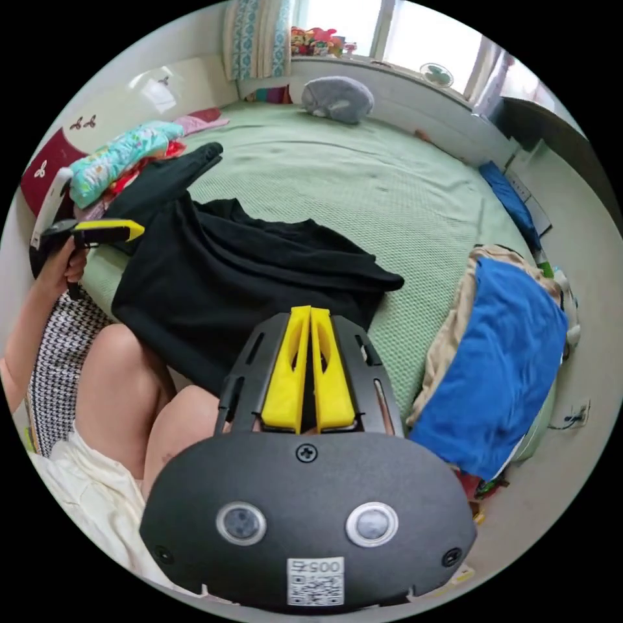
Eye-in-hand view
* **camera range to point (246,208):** 301 mm
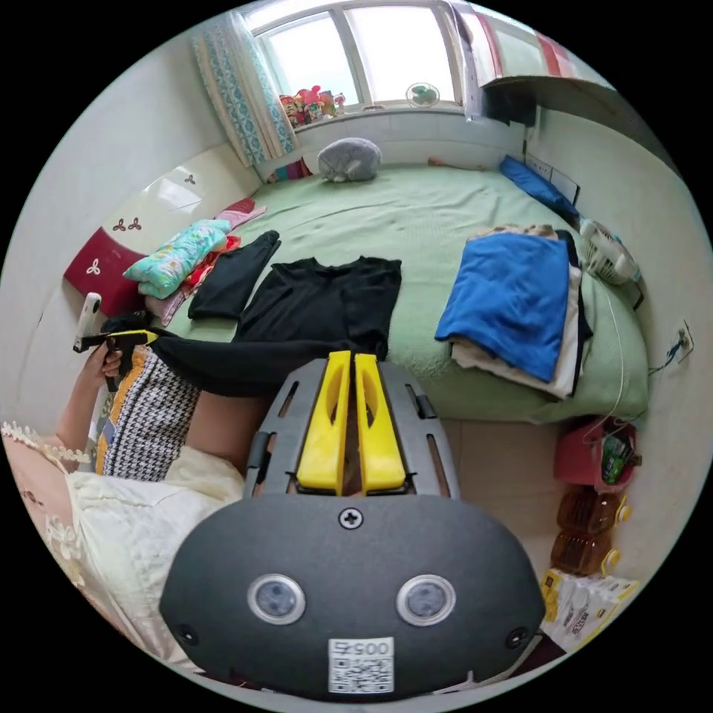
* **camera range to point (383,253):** 538 mm
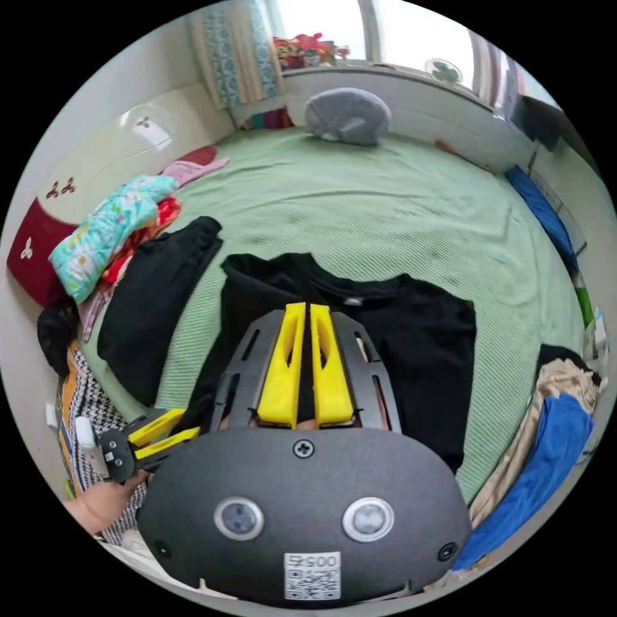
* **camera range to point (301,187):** 407 mm
